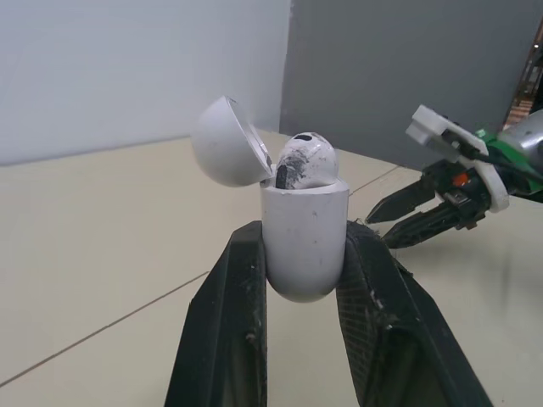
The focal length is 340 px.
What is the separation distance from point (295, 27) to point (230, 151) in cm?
89.3

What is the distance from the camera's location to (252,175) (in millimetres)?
77

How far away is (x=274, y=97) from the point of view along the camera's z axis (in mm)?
931

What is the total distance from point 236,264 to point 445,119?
0.810 feet

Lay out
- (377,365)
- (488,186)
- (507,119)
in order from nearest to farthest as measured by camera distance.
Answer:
(377,365), (488,186), (507,119)

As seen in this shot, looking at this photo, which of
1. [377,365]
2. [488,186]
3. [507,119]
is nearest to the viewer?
[377,365]

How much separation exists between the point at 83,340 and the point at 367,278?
23.8 cm

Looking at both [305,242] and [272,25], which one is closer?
[305,242]

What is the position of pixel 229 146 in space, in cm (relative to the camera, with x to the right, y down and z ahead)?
(-0.9, -1.3, 7.3)

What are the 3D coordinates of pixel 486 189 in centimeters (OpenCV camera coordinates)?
(17.9, -1.2, 27.7)

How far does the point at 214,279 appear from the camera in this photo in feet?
0.223

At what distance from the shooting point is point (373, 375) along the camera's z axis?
6.4 centimetres

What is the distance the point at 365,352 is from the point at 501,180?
27.2cm

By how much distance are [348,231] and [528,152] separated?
276mm

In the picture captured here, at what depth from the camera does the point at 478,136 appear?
294 mm

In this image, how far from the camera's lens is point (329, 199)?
2.84 inches

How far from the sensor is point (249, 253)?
73 mm

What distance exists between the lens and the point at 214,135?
0.239 ft

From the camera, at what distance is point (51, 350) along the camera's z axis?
0.221m

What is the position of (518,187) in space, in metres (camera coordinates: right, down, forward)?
(0.209, -0.014, 0.280)

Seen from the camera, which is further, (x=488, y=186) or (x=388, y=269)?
(x=488, y=186)

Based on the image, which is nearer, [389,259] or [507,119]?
[389,259]
